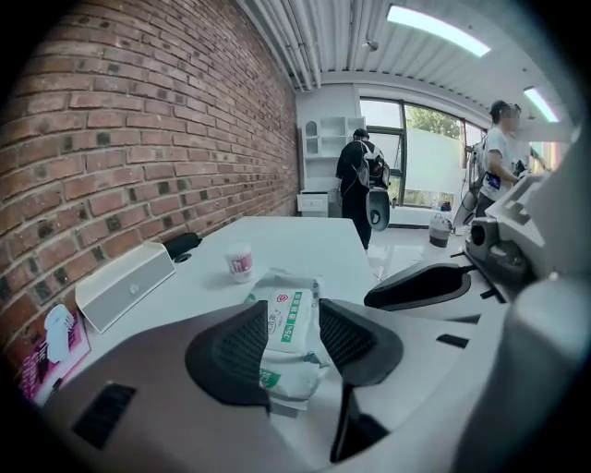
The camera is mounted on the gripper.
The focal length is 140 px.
Would the spot at <259, 346> be more than 0.2 m from the camera in this shot? True or false?
=> false
What is the depth value of the spot at <324, 161> (meters)?
=> about 2.18 m
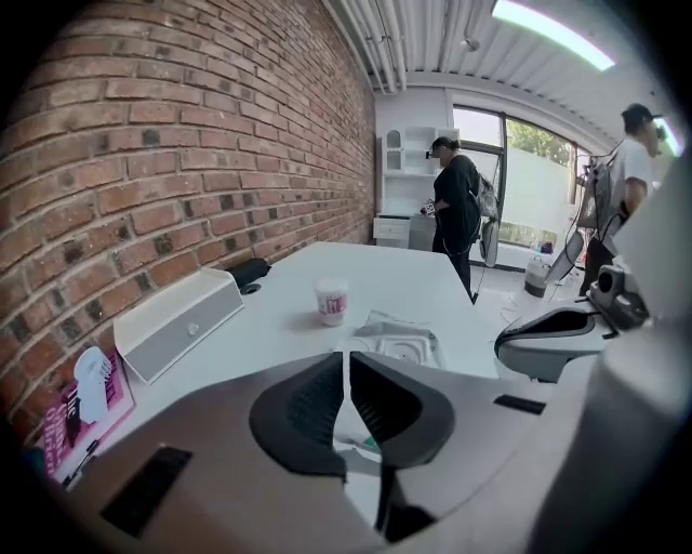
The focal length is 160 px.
Would the spot at <369, 132> be more than 1.1 m from the camera in this shot? True or false?
=> true
What is the depth value of the spot at <243, 212> (meters)?
=> about 0.43 m
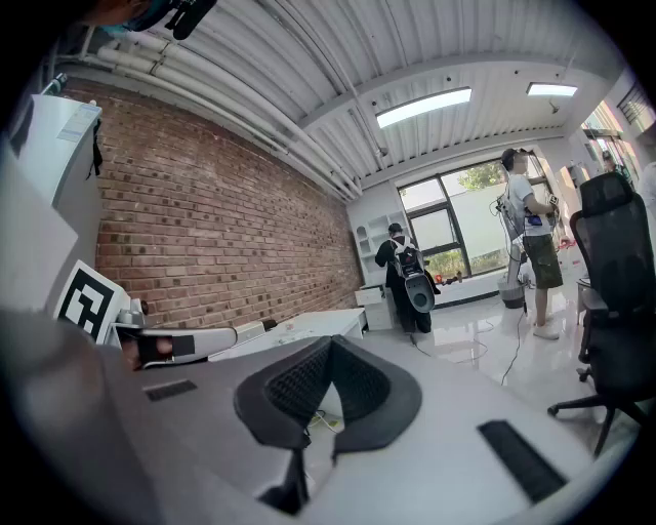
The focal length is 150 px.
Would the spot at <363, 330> be more than 5 m from the camera in this shot? True or false?
=> false
What is the depth value of the spot at <458, 200> (meters)?
=> about 2.52 m
